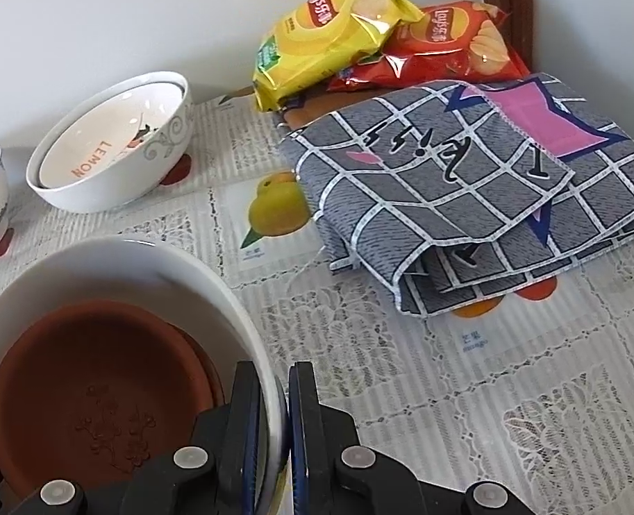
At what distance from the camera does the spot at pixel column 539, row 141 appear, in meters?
0.291 m

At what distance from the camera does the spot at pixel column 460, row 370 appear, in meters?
0.239 m

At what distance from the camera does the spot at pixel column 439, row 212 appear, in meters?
0.267 m

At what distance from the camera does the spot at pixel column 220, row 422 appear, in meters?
0.090 m

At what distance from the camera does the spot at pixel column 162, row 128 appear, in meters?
0.342 m

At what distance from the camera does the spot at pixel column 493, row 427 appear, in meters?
0.213 m

